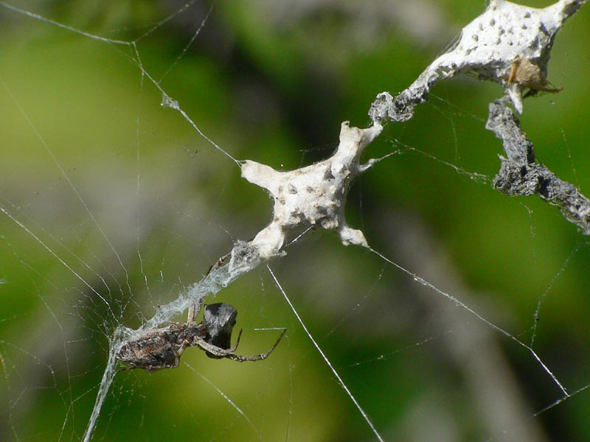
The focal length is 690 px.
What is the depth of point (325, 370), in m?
0.069
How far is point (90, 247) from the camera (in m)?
0.072
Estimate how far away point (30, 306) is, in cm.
6.6
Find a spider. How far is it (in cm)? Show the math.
Pixel: (187, 336)
Opposite edges: (116, 355), (286, 330)
Apparent span = √((286 − 116)² + (355 − 330)²) = 172 px
Actual span ≈ 1.6 cm
Distance = focal length × actual span ÷ apparent span = 690 × 1.6 ÷ 172 = 6.4 cm
